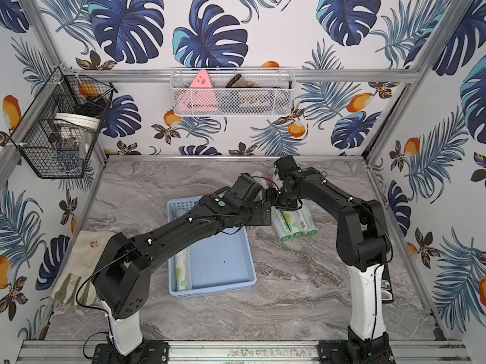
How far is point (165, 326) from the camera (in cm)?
81.5
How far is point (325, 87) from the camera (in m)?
1.021
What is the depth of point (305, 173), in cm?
76.9
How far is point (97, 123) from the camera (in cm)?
84.4
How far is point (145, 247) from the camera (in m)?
0.487
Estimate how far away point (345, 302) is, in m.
0.854
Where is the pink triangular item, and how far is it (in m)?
(198, 99), 0.887 m
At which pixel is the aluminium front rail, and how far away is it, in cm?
(189, 358), 77.1 cm
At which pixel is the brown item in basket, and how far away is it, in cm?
(238, 82), 92.3 cm
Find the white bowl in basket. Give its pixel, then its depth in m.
(76, 122), 0.796 m
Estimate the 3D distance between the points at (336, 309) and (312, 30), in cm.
85.1
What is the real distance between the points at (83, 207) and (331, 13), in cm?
109.7
